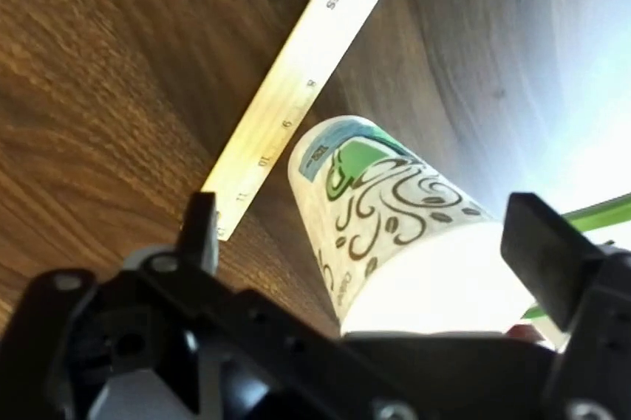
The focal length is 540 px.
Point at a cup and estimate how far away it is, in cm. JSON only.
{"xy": [419, 277], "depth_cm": 20.2}
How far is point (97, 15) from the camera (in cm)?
23.4
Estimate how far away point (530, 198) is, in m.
0.151
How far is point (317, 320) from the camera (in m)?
0.392
